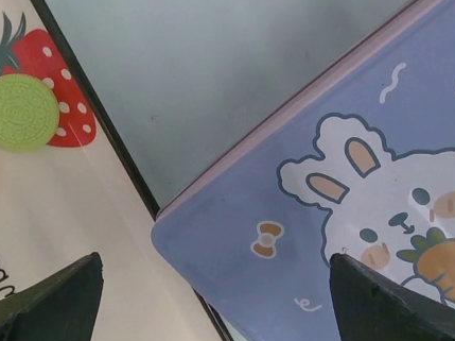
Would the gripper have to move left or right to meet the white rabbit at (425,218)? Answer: right
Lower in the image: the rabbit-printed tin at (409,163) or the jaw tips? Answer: the jaw tips
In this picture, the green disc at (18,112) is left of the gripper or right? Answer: left
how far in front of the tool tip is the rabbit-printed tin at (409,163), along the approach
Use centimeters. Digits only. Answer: 2.3
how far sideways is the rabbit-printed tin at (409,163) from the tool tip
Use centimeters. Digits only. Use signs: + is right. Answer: +6.8
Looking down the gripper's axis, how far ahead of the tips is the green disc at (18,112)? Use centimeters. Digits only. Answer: 11.3
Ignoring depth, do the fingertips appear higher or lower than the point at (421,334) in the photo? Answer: higher
